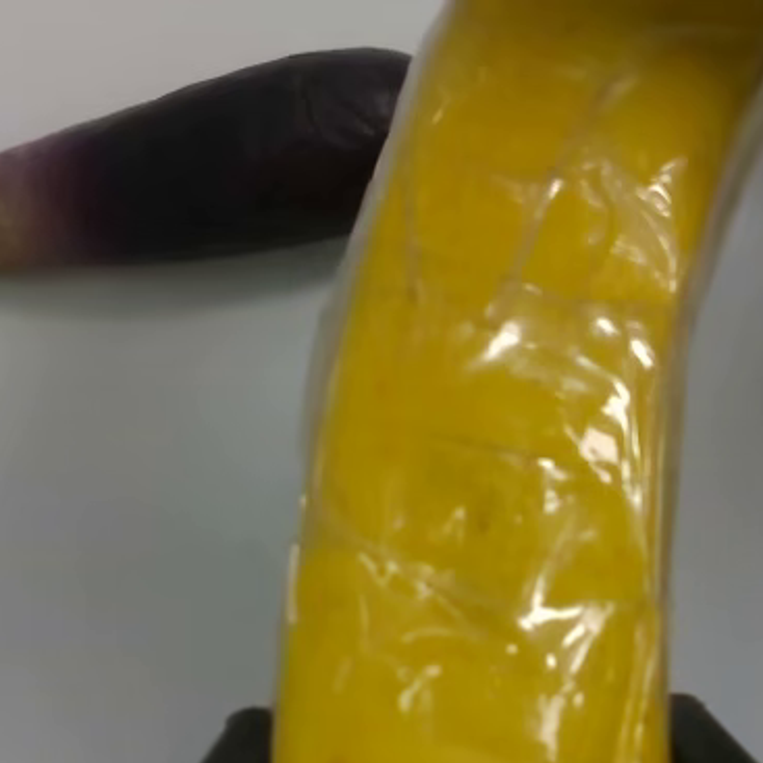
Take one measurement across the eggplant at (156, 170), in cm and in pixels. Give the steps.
True span ~ 3.6 cm
Endpoints: (145, 104), (171, 257)
Span in pixels = sqrt((171 - 145)**2 + (257 - 104)**2) = 155 px
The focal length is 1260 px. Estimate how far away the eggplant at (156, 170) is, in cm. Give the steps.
Distance = focal length * true span / span in pixels = 1260 * 3.6 / 155 = 29.3 cm
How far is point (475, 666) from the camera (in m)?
0.091
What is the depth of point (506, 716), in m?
0.089
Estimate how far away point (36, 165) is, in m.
0.313
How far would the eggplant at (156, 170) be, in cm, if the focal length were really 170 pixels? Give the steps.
Distance = focal length * true span / span in pixels = 170 * 3.6 / 155 = 3.9 cm
